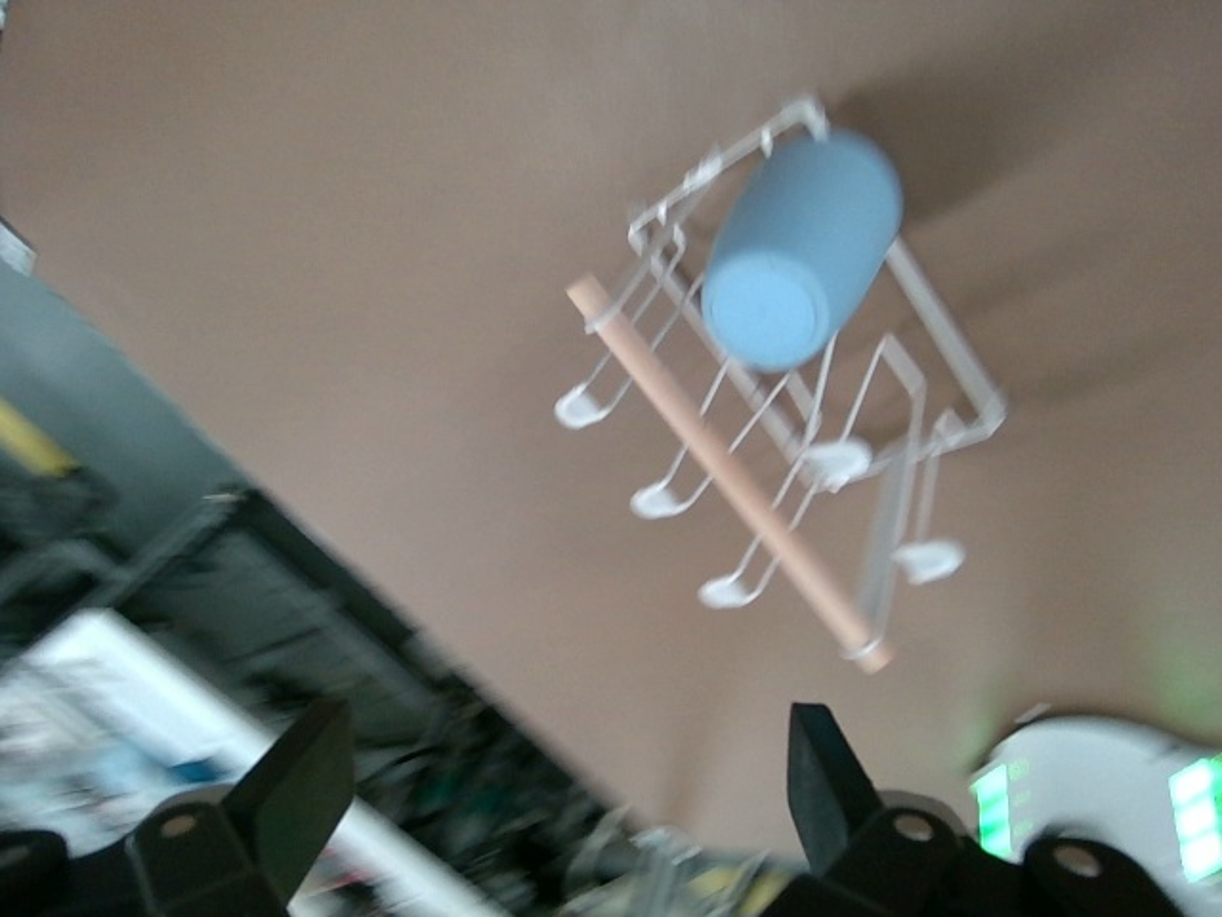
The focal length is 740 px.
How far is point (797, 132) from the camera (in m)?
0.399
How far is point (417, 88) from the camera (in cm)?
46.8
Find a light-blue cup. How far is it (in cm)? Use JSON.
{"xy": [802, 249], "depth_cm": 28.1}
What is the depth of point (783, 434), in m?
0.530
